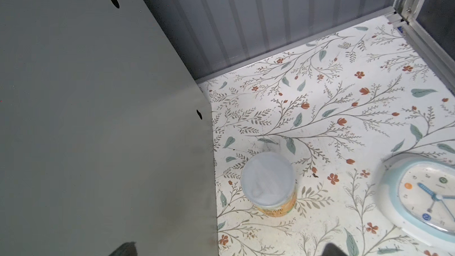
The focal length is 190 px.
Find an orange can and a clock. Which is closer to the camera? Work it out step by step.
Orange can: at (269, 183), depth ≈ 26.1 cm
Clock: at (438, 197), depth ≈ 23.0 cm
Compare the depths: 23.0 < 26.1
Closer: clock
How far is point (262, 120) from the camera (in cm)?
41.2
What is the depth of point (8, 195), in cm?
10.0
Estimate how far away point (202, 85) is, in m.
0.535
